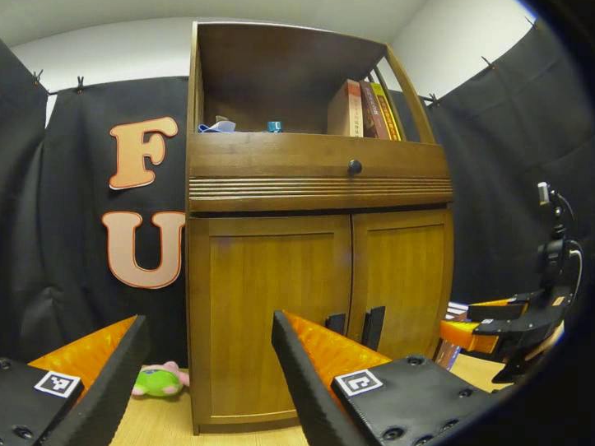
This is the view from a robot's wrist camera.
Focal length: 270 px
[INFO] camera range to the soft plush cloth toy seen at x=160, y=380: 54.2 centimeters
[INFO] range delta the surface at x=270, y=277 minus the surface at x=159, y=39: -98.0 centimeters
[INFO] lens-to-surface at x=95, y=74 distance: 81.7 centimeters
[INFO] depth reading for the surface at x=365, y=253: 47.7 centimeters
